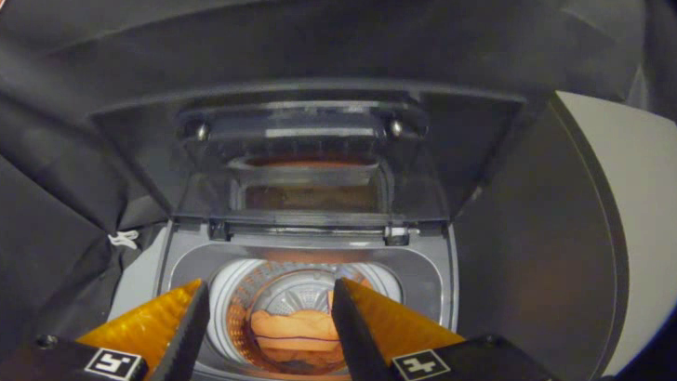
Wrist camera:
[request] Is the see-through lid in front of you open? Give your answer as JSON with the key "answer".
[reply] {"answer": "yes"}
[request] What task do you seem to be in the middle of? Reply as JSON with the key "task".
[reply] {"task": "handling laundry in a top-loading washing machine"}
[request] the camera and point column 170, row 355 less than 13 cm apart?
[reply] yes
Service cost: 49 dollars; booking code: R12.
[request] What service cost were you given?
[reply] The service cost given is 49 dollars.
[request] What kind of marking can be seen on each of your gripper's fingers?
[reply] Each finger carries a square black-and-white marker, like a fiducial tag.
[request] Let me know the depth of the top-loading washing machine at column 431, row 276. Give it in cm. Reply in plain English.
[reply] The top-loading washing machine at column 431, row 276 lies at roughly 32.3 cm from the camera.
